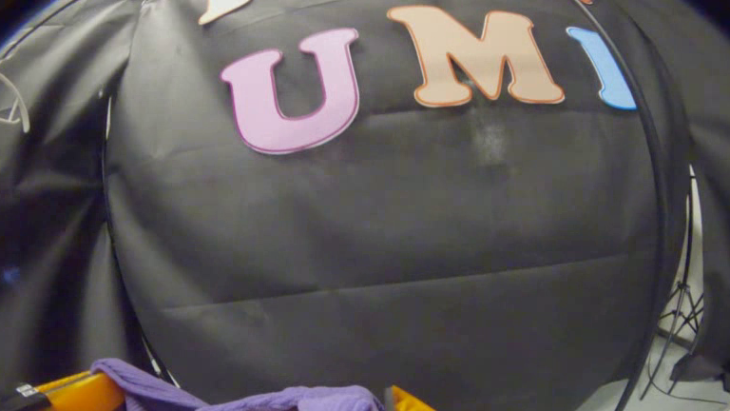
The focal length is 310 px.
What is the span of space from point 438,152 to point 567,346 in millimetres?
561

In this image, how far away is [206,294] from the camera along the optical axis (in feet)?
1.666

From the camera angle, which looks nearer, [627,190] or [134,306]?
[134,306]

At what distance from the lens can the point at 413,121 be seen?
546 millimetres

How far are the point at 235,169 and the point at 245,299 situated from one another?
0.284 m

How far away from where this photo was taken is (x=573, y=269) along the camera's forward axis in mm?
499

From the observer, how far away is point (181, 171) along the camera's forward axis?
53.1cm

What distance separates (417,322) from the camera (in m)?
0.513

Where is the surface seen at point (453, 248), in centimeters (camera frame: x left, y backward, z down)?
(-15.9, -52.0, 8.4)

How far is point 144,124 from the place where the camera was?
1.658ft

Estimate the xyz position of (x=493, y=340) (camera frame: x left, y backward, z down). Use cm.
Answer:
(-25.8, -50.5, 29.1)

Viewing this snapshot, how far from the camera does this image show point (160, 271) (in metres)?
0.482

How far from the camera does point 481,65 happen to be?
1.749 feet

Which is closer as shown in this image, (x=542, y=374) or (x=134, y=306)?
(x=134, y=306)

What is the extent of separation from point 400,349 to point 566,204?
1.530 feet

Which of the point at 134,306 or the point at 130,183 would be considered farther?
the point at 130,183

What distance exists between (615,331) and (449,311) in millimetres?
495

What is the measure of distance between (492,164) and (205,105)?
59.4 cm

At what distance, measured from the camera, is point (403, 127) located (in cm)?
54.7

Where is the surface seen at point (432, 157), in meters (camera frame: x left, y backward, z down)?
(-0.120, -0.539, -0.102)

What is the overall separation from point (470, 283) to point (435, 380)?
0.802ft
